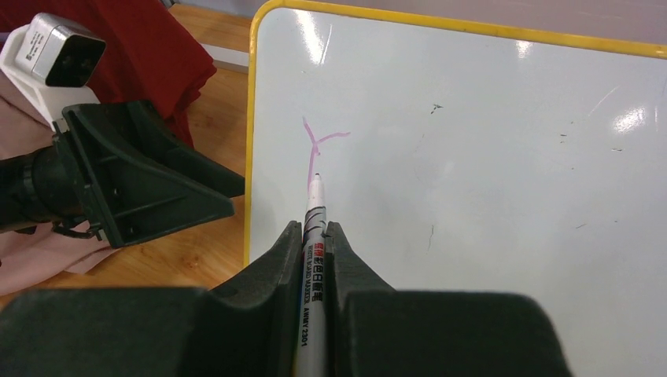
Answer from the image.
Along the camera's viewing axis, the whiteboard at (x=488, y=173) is 21.3 centimeters out.
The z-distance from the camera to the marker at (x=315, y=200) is 16.1 centimeters.
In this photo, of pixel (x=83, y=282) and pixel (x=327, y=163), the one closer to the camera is pixel (x=327, y=163).
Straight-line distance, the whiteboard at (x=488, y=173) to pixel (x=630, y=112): 7.5 centimeters.
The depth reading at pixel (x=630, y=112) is 17.6 centimeters.
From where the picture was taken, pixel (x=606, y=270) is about 20.5 centimeters away.
